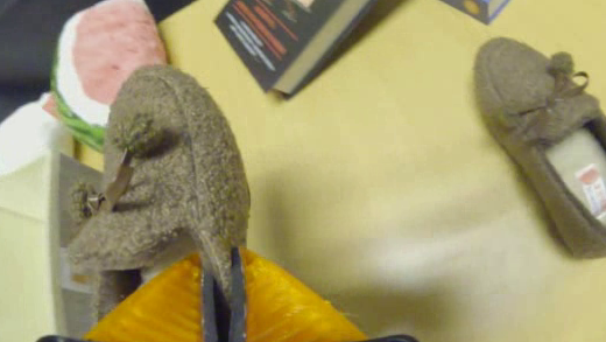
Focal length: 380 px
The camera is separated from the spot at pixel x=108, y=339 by 8 cm.
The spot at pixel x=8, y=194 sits 33 cm from the camera.
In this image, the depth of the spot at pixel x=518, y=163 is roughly 30 cm.
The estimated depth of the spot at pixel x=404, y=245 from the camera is 31 cm.
